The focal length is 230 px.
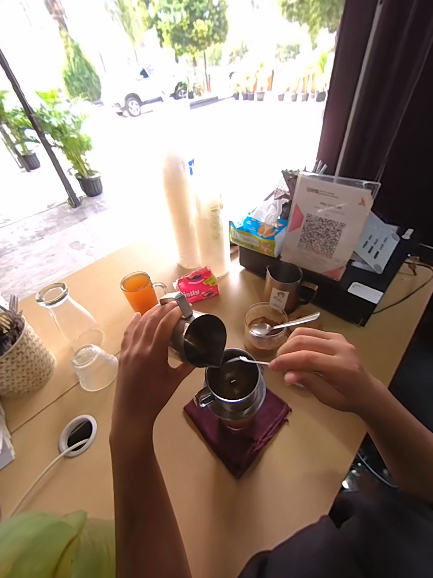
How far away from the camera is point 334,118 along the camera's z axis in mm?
724

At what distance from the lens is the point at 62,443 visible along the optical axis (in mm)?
433

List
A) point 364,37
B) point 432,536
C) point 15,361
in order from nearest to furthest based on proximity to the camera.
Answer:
1. point 432,536
2. point 15,361
3. point 364,37

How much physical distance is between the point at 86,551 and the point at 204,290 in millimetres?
481

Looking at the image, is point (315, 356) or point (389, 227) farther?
point (389, 227)

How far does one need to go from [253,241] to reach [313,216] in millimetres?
161

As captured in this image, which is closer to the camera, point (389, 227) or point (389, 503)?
point (389, 503)

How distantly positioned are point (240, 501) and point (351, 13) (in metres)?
1.07

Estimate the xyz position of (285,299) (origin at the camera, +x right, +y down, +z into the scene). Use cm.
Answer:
(16.2, 2.4, 54.9)

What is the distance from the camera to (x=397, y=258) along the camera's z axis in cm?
60.3

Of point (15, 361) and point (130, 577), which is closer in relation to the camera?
point (130, 577)

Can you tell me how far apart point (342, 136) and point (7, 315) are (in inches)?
40.43

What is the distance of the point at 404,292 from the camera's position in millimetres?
604

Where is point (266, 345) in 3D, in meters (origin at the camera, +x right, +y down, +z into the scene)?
(0.103, 0.116, 0.484)

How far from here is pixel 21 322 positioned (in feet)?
1.52

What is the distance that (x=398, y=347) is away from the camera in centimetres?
50.8

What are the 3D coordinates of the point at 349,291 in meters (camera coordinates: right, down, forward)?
(0.294, 0.007, 0.515)

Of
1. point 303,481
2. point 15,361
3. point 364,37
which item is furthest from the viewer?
point 364,37

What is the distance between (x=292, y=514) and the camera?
0.34 metres

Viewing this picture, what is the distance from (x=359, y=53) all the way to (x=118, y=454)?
39.36 inches

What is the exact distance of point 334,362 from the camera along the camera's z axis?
223mm

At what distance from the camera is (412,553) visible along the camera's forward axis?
19.1 centimetres

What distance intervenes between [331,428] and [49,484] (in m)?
0.49
